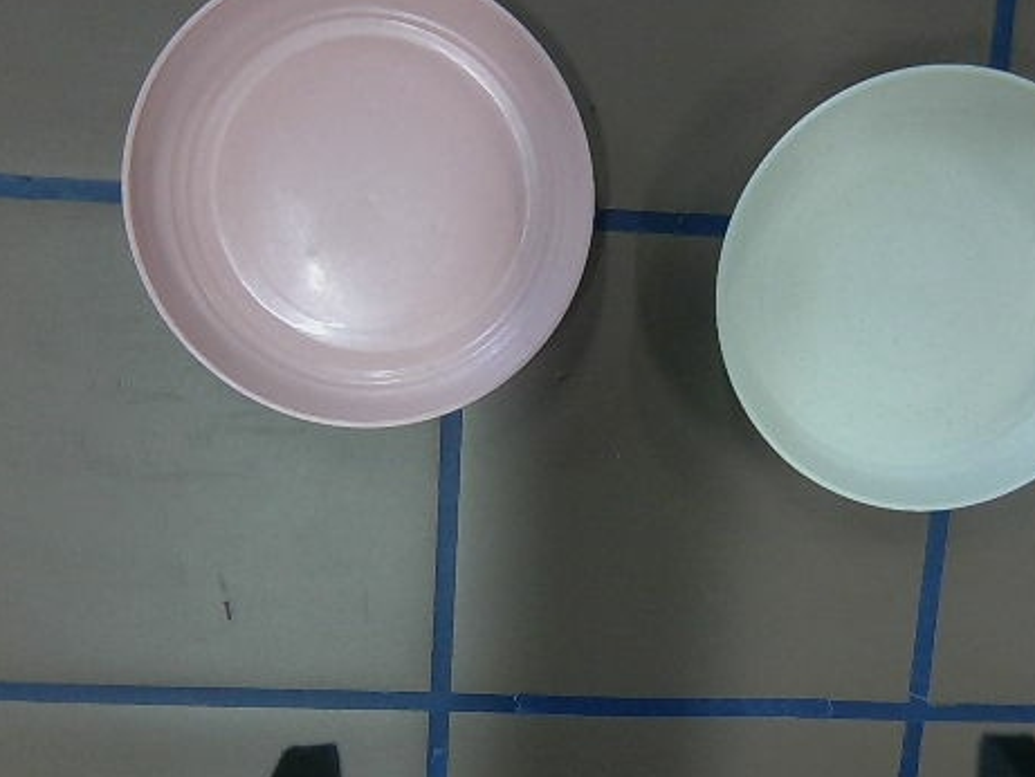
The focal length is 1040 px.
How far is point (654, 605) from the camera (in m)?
0.518
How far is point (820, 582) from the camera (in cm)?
52.1
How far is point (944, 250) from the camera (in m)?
0.489
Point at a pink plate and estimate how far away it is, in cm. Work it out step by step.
Pixel: (358, 194)
Opposite edges: (189, 21), (527, 360)
Span in pixels = sqrt((527 - 189)**2 + (360 - 21)**2) = 479 px
True span ~ 20.5 cm
Depth = focal length * true span / span in pixels = 1040 * 20.5 / 479 = 44.5 cm
